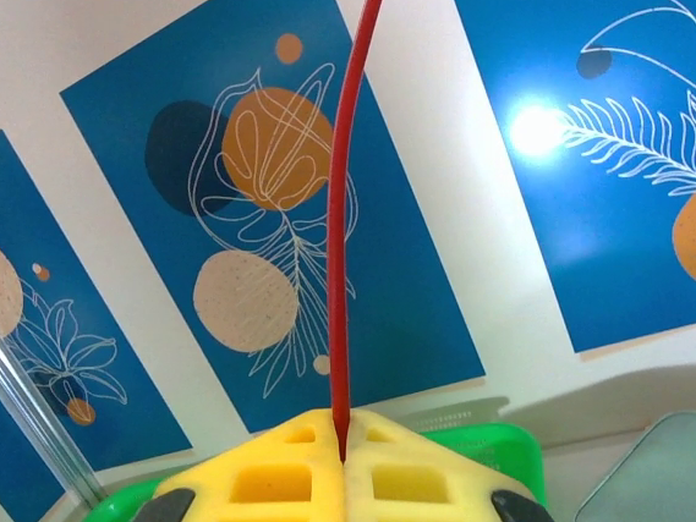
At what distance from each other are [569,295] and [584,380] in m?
0.135

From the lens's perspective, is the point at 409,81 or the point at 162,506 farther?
the point at 409,81

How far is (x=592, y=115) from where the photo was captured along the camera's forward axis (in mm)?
560

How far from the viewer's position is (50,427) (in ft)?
2.945

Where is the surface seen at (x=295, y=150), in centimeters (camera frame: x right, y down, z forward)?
(-7.0, -14.7, 64.2)

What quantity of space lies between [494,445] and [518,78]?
462 mm

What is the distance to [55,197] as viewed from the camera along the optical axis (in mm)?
737

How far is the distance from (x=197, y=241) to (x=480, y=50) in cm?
46.3

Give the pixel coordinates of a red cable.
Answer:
(341,216)

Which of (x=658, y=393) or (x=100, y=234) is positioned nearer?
(x=658, y=393)

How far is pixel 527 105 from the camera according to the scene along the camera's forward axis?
57.0cm

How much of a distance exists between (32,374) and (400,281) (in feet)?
2.362

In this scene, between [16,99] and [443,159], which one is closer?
[443,159]

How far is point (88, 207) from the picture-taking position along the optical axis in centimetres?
73.2

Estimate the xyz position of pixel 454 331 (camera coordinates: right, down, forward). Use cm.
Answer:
(15.1, 10.1, 68.8)

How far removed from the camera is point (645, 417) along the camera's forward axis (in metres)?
0.679

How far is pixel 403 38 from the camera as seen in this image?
22.48 inches

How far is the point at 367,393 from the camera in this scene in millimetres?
753
